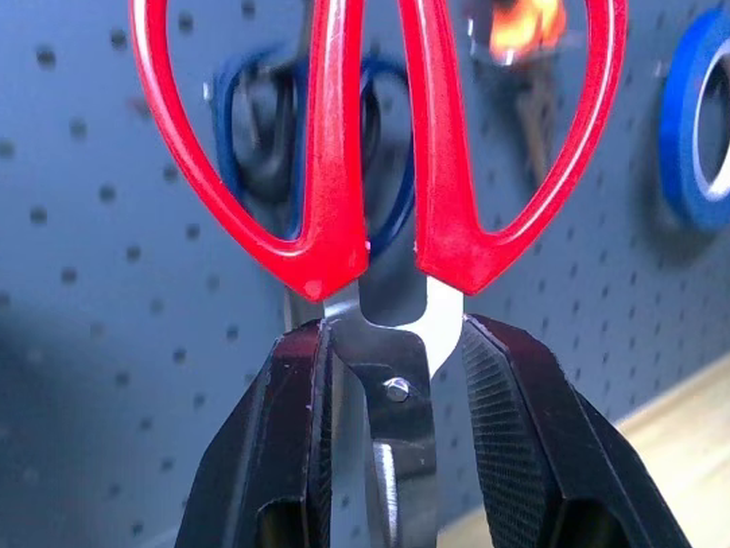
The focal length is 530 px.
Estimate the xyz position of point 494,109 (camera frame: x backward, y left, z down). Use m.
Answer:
(-0.247, -0.059, -0.075)

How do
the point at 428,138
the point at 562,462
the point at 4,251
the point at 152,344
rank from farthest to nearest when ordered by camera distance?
1. the point at 152,344
2. the point at 4,251
3. the point at 428,138
4. the point at 562,462

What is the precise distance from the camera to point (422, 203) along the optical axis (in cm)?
9.1

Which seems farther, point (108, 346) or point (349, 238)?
point (108, 346)

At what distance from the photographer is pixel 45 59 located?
0.168m

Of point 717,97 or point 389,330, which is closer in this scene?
point 389,330

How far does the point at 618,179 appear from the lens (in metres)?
0.303

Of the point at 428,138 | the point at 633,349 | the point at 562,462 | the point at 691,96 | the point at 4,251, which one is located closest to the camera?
the point at 562,462

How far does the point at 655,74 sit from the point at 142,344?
293 mm

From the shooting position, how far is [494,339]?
8.6cm

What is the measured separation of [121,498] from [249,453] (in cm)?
19.7

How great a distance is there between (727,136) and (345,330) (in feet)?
1.104

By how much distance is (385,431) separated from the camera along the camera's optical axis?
0.095 meters

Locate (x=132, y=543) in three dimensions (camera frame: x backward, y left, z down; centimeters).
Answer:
(-23.1, 10.5, 12.2)

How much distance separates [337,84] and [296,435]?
2.17 inches

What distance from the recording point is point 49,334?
189 mm

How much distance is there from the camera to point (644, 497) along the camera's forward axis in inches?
2.41

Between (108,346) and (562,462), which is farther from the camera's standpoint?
(108,346)

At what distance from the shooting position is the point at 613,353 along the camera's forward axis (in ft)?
1.153

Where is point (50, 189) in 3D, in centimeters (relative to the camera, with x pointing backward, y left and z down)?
(-17.7, 10.7, -2.9)

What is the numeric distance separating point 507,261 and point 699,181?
0.874ft

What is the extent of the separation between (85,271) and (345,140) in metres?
0.143

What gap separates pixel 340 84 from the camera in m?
0.087
